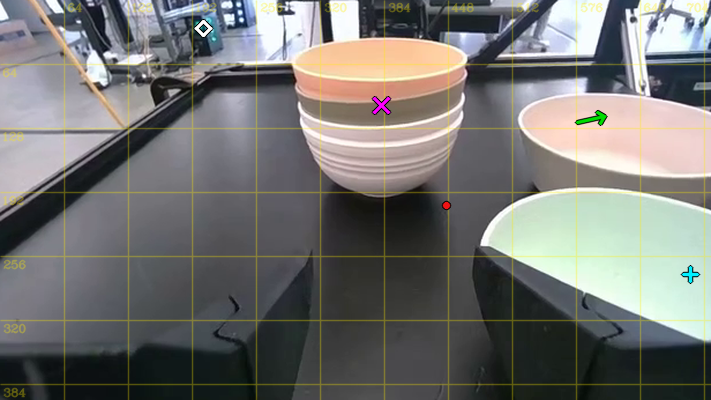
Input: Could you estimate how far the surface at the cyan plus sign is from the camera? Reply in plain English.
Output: The estimated depth of the surface at the cyan plus sign from the camera is 22.7cm.
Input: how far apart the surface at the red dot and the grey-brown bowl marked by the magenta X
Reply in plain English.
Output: The segment joining the surface at the red dot and the grey-brown bowl marked by the magenta X has a length of 12.8cm.
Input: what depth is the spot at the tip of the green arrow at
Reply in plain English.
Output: In this image, the depth of the spot at the tip of the green arrow is roughly 38.0cm.
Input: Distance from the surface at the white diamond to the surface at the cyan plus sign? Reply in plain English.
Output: The segment joining the surface at the cyan plus sign and the surface at the white diamond has a length of 552.0cm.
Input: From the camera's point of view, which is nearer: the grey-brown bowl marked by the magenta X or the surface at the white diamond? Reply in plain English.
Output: In the depth comparison of the grey-brown bowl marked by the magenta X and the surface at the white diamond, the closer one is the grey-brown bowl marked by the magenta X.
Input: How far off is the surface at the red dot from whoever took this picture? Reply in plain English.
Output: The surface at the red dot appears at a camera distance of 35.8cm.
